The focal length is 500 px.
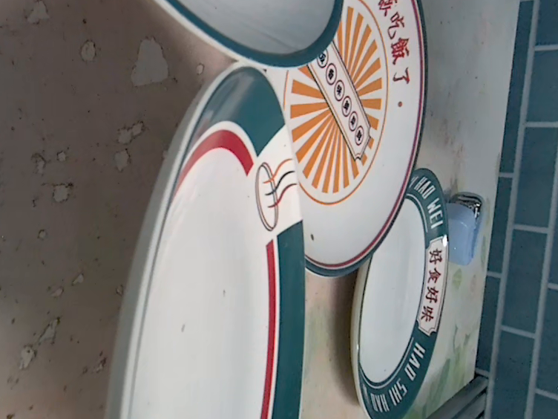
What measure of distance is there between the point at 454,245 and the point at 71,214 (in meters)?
0.438

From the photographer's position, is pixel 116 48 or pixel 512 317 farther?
pixel 512 317

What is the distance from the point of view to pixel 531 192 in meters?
0.807

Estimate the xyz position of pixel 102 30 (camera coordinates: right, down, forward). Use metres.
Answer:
(-0.063, -0.060, 0.169)

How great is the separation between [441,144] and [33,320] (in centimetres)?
44.3

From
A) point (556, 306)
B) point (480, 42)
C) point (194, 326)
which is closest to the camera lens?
point (194, 326)

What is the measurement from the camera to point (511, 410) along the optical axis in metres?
0.823

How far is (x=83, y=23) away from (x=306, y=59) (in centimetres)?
7.9

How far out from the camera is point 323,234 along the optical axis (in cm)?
30.4

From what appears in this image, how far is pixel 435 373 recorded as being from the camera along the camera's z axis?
612 mm

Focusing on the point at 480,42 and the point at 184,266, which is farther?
the point at 480,42

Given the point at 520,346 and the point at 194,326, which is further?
the point at 520,346

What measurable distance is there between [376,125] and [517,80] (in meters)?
0.538

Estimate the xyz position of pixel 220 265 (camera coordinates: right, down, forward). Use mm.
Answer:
(-22, 19, 180)

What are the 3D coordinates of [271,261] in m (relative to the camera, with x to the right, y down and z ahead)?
(-0.006, 0.020, 0.218)

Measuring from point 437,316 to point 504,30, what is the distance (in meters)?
0.354

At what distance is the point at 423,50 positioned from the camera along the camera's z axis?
37.1 cm

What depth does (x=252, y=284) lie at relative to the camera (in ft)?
0.679

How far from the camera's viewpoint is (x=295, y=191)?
0.733 feet

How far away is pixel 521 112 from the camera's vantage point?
81.0 cm

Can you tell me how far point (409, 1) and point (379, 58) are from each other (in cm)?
3.9

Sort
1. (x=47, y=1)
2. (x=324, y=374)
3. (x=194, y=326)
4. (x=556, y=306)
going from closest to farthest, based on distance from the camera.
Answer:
(x=47, y=1), (x=194, y=326), (x=324, y=374), (x=556, y=306)

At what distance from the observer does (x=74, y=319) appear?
6.87 inches
